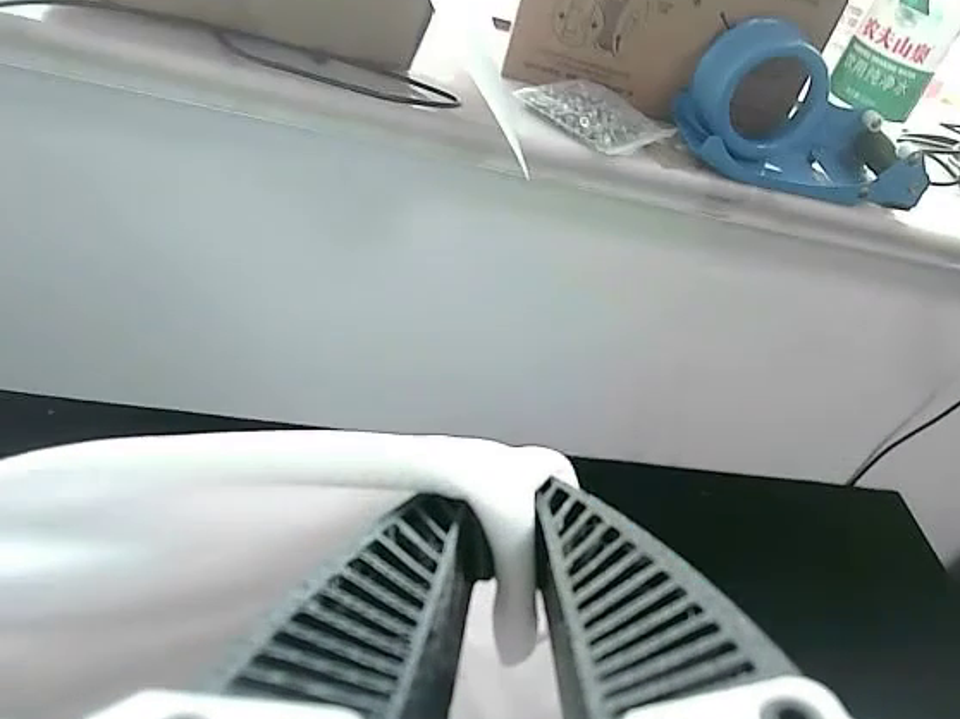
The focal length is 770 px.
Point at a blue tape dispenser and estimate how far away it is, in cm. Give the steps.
Location: (831, 153)
Edges: (707, 51), (855, 202)
Size in pixels = √((855 − 707)² + (202 − 51)²) = 211 px
True size ≈ 13.0 cm
Depth = focal length × true size / size in pixels = 770 × 13.0 / 211 = 47.4 cm
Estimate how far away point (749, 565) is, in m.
0.587
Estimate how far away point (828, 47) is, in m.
0.519
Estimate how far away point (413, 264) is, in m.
0.495
